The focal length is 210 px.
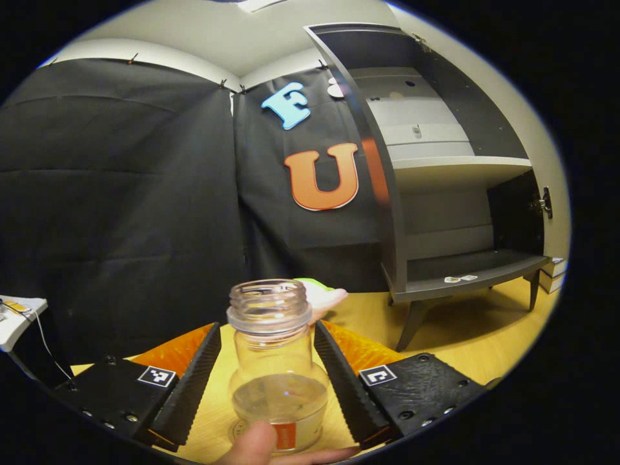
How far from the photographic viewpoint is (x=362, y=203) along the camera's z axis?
728 mm

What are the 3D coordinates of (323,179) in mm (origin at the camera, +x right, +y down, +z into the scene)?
(58, -236, 797)

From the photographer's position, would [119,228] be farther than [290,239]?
No

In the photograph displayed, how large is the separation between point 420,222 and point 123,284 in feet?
3.103

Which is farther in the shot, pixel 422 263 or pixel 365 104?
pixel 422 263

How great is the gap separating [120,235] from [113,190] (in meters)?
0.191

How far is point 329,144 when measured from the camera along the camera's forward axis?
80.0 centimetres

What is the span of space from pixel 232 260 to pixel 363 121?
799 mm

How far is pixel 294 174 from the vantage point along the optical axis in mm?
848

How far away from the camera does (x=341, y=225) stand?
2.479 feet

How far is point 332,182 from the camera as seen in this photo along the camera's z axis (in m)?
0.781

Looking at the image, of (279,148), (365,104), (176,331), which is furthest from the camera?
(279,148)

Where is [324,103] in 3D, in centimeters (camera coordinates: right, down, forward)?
(10.6, -71.1, 82.9)

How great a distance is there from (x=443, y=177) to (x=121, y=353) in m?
1.090

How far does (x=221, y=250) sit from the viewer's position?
81.8 cm

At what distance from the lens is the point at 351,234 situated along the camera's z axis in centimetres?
73.8

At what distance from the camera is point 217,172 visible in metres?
0.838
